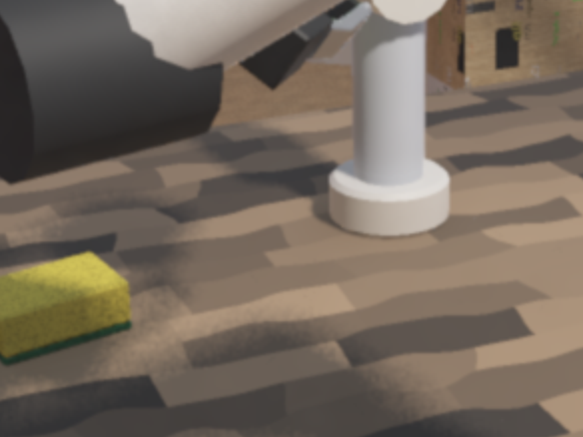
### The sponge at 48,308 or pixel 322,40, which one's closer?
Pixel 322,40

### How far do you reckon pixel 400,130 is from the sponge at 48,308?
0.299 m

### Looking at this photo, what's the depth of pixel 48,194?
1.145 m

